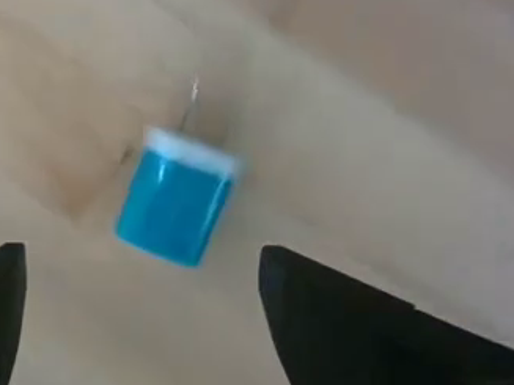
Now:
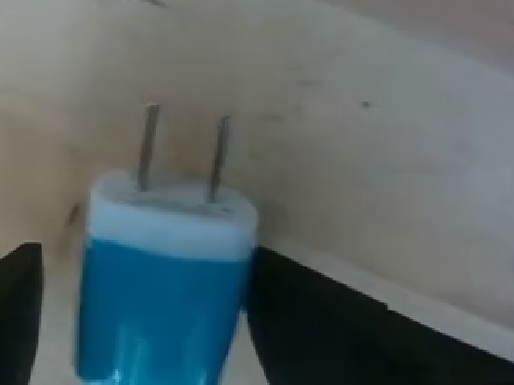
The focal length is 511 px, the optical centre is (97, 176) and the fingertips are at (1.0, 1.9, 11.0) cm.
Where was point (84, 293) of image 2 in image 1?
[130, 188]
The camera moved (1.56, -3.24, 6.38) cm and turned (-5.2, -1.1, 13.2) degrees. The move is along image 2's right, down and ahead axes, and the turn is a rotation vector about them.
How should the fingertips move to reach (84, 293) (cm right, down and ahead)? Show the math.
Same point in image 1: (130, 188)
Lens distortion: small
With the camera's turn undone = (130, 188) rotated by (5.2, 1.1, -13.2) degrees = (136, 133)
Parallax in y = 133 − 293 = -160 px
Pixels from centre = 133 − 176 = -43 px
Depth = (focal length × move down − pixels from centre × move ahead) ÷ parallax = (511 × (-3.24) − (-43) × 6.38) ÷ (-160) = (-1655.64 − (-274.34)) ÷ (-160) = -1381.3 ÷ (-160) = 8.6 cm
Right of the camera = (x − centre x) × depth ÷ focal length = (84 − 97) × 8.6 ÷ 511 = -0.2 cm
Down from the camera = (y − centre y) × depth ÷ focal length = (293 − 176) × 8.6 ÷ 511 = 2.0 cm
From the fingertips = (right, down, depth) − fingertips = (-0.2, 2.0, 8.6) − (1.0, 1.9, 11.0) = (-1.2, 0.1, -2.4) cm
Between the fingers? yes
